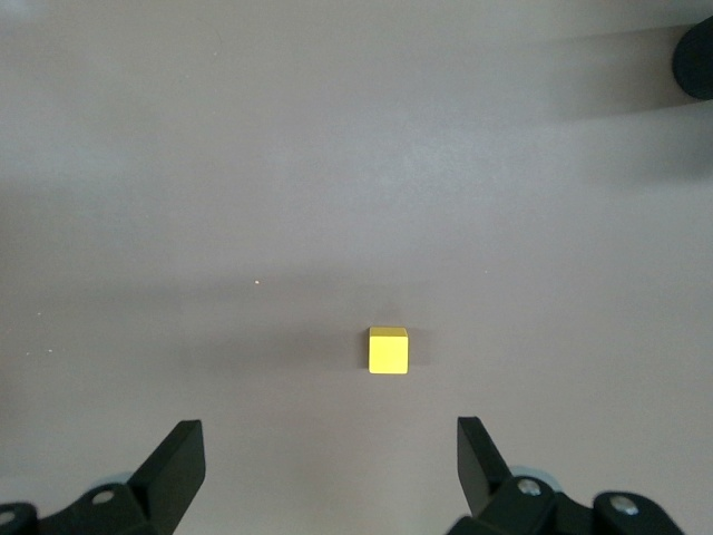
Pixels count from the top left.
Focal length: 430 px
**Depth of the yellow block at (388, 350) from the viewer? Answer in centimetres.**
54.1

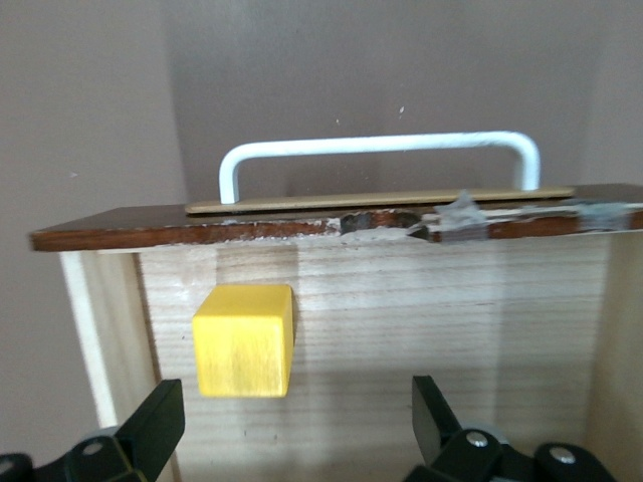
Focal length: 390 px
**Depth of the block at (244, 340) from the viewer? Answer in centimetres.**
19.0

